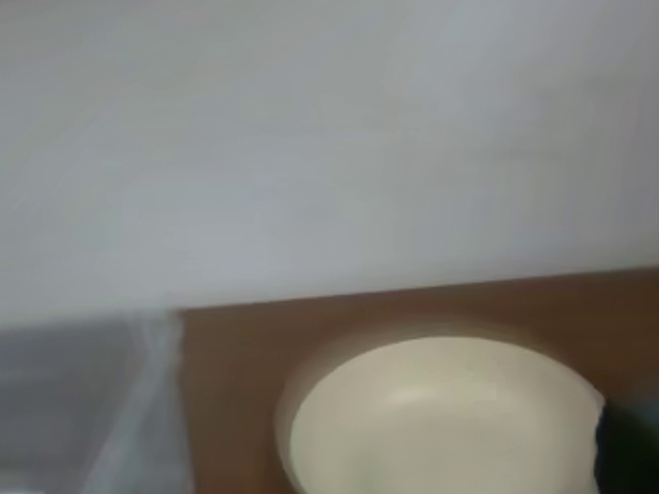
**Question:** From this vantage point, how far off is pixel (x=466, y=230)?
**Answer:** Along the camera's viewing axis, pixel (x=466, y=230) is 27.0 inches out.

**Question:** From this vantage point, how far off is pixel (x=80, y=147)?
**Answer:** Along the camera's viewing axis, pixel (x=80, y=147) is 25.6 inches out.

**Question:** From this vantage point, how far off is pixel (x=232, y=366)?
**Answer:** Along the camera's viewing axis, pixel (x=232, y=366) is 23.0 inches out.

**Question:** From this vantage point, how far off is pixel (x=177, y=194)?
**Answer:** Along the camera's viewing axis, pixel (x=177, y=194) is 26.5 inches out.

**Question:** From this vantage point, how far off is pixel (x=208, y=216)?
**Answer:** Along the camera's viewing axis, pixel (x=208, y=216) is 26.9 inches out.

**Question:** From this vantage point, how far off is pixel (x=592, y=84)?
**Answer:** Along the camera's viewing axis, pixel (x=592, y=84) is 24.3 inches out.

